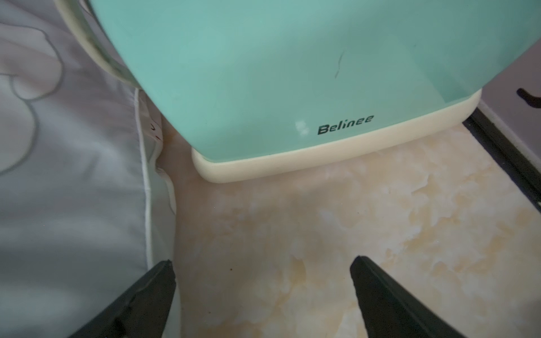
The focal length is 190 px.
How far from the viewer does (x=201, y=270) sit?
0.577 ft

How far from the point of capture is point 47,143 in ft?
0.366

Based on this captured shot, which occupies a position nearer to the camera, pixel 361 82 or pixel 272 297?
pixel 361 82

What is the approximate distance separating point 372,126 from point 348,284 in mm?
123

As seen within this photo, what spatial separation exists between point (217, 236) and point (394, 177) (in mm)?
183

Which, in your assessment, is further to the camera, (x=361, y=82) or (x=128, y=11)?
(x=361, y=82)

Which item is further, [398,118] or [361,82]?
[398,118]

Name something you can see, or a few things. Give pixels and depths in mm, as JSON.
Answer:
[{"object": "mint-green appliance", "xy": [292, 73], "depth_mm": 98}]

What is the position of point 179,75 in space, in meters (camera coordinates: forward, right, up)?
(0.092, -0.042, 0.041)

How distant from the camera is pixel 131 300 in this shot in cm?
7.4

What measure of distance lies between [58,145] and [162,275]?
0.100 m

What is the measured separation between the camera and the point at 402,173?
0.615ft

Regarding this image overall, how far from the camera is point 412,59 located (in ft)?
0.340

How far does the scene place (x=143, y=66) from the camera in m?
0.087

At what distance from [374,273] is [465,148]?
0.203 meters

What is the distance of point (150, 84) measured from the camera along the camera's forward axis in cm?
9.4

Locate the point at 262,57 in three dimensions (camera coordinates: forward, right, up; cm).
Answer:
(8.9, -0.1, 4.7)

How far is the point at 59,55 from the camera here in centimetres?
13.5
